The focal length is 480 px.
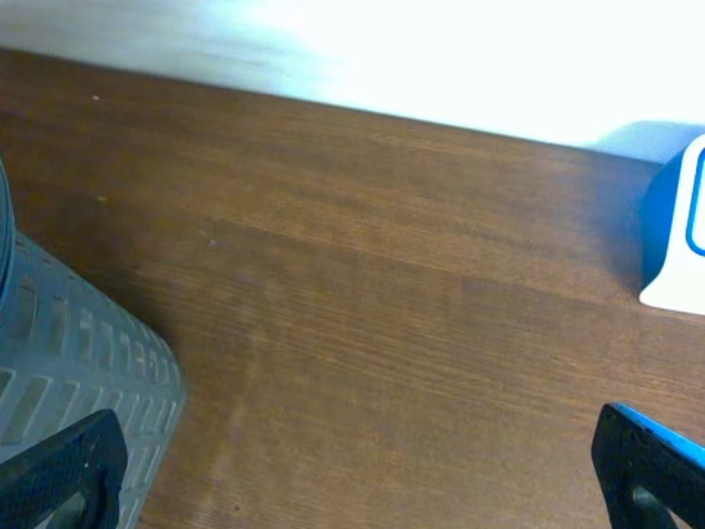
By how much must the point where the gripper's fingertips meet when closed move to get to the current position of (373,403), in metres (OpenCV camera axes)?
(0.016, 0.080, 0.295)

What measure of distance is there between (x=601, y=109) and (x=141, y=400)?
42.3cm

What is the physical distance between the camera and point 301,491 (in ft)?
1.22

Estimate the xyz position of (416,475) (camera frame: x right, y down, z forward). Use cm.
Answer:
(5.0, 16.4, 36.9)

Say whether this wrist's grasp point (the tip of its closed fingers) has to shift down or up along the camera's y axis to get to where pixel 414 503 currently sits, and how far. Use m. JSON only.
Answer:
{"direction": "down", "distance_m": 0.149}

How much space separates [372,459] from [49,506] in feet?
1.08

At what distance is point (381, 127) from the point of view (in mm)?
482

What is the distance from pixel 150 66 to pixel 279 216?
0.24 meters

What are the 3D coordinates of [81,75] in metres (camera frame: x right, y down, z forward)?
(-0.304, -0.212, 0.539)

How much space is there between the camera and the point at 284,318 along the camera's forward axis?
42.2cm

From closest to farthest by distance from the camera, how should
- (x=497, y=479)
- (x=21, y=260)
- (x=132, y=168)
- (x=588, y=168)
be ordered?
(x=21, y=260) < (x=497, y=479) < (x=588, y=168) < (x=132, y=168)

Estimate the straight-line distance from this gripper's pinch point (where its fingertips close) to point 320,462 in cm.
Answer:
31.0

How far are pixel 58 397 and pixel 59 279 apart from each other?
5.3cm

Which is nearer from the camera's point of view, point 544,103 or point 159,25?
point 544,103

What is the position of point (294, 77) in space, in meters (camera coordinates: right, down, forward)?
(-0.057, -0.187, 0.476)

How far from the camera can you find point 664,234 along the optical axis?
363 millimetres

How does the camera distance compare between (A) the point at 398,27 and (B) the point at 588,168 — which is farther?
(B) the point at 588,168

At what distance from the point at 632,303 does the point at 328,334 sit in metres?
0.26

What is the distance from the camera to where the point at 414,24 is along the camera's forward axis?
0.38 meters

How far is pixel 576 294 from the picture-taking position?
407mm

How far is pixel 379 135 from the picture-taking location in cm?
47.9

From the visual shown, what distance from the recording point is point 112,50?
1.696 ft

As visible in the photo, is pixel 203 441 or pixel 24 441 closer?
pixel 24 441

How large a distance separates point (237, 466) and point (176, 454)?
0.169 ft

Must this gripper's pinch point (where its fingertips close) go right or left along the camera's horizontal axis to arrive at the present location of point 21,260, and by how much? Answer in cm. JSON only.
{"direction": "left", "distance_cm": 13.5}

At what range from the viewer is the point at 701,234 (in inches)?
13.56

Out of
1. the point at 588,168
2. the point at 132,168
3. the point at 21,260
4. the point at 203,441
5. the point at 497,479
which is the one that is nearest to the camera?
the point at 21,260
